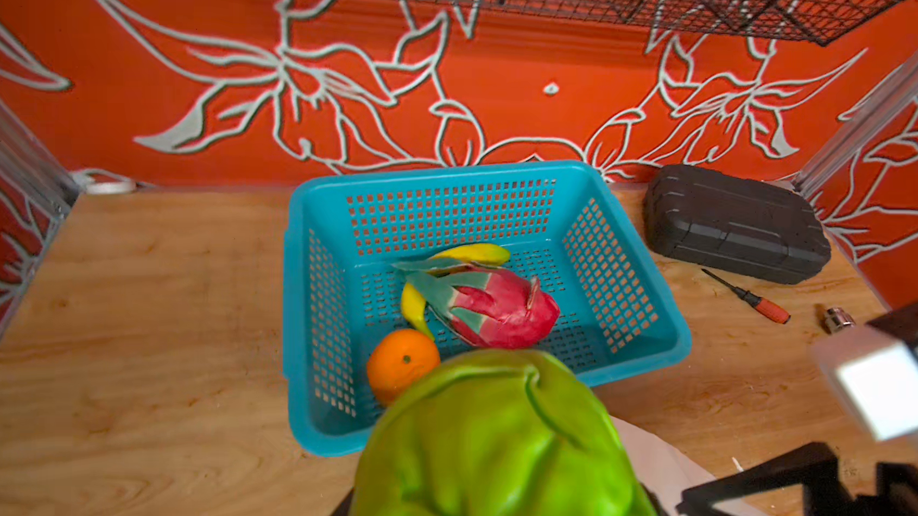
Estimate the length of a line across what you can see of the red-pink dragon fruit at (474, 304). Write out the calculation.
Real size ≈ 13.9 cm
Endpoints: (423, 296), (556, 319)
Size in pixels = √((556 − 423)² + (319 − 296)²) = 135 px
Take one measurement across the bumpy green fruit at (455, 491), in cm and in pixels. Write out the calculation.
Real size ≈ 5.9 cm
Endpoints: (355, 491), (643, 491)
Size in pixels = 643 − 355 = 288 px
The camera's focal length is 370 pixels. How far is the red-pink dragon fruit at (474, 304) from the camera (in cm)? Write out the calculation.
Depth = focal length × real size / size in pixels = 370 × 13.9 / 135 = 38.1 cm
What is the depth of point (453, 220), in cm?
45.2
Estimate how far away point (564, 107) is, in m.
0.518
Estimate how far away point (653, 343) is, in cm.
37.0
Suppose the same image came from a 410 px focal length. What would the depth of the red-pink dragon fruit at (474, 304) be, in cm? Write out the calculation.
Depth = focal length × real size / size in pixels = 410 × 13.9 / 135 = 42.2 cm
